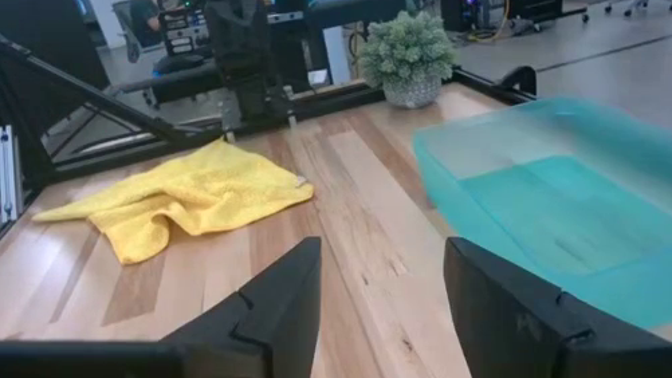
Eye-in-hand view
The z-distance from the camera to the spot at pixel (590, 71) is 3.405 m.
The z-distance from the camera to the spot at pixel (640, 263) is 0.239 m.
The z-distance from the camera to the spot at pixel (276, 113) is 0.739 m.
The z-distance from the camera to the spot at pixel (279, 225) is 0.470 m.
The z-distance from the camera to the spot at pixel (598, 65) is 3.495 m.
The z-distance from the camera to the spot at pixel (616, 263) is 0.331 m.
